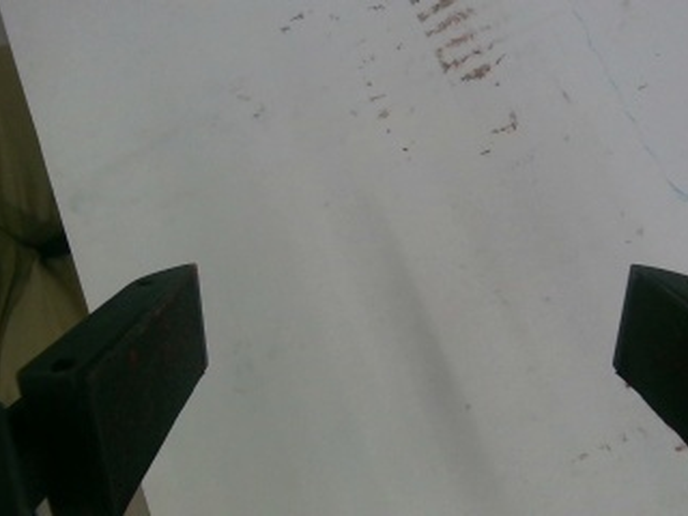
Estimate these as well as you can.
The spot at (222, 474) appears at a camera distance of 9.1 in.
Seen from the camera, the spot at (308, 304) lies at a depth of 9.4 in.
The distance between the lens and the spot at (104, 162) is 10.4 in.
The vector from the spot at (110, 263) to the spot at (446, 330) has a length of 7.1 in.
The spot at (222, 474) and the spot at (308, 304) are 3.6 in apart.
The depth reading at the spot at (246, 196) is 9.9 in.
